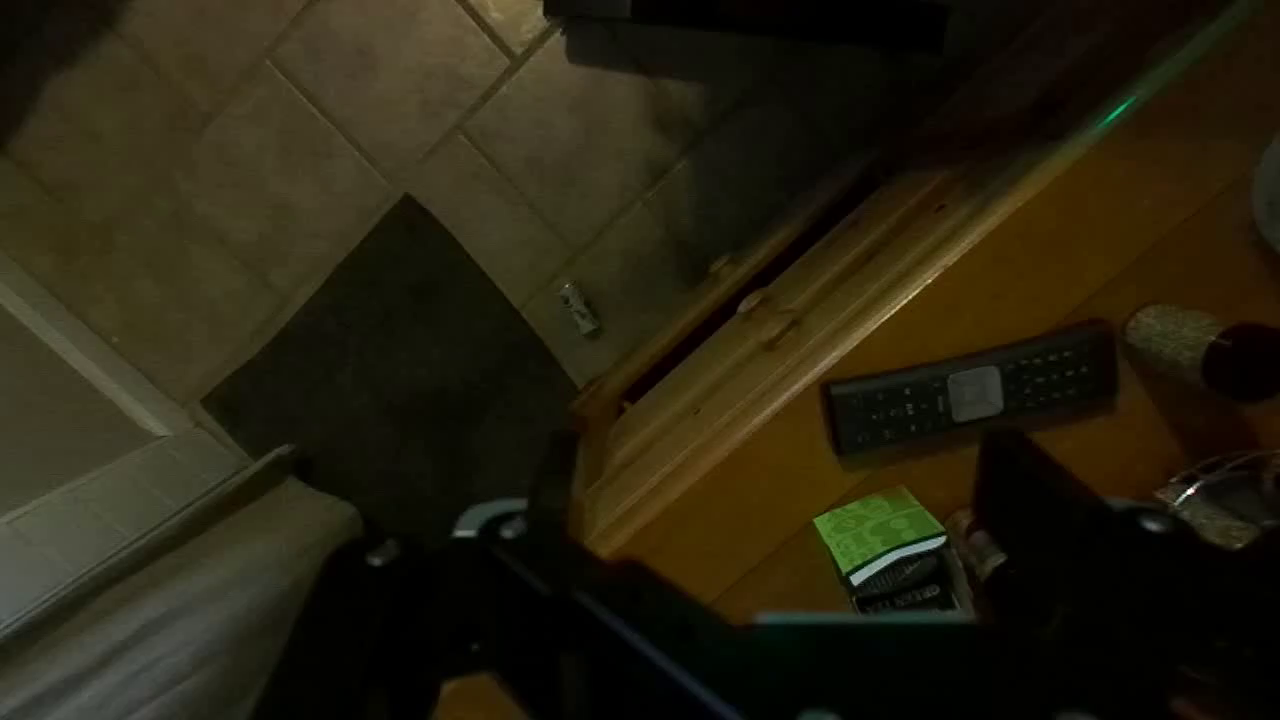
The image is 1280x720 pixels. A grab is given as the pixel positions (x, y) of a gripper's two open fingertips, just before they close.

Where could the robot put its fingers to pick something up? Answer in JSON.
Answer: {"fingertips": [[960, 337], [971, 422]]}

